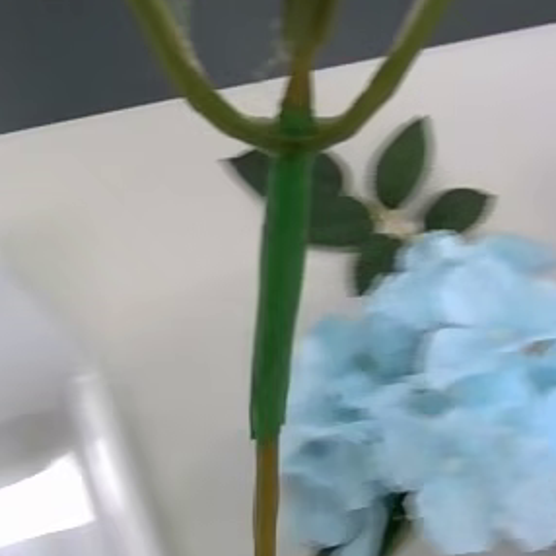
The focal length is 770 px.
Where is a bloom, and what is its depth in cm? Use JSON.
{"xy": [486, 395], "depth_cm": 28.4}
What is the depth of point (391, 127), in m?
0.51
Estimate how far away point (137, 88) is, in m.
0.50
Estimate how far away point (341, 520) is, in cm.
32.6
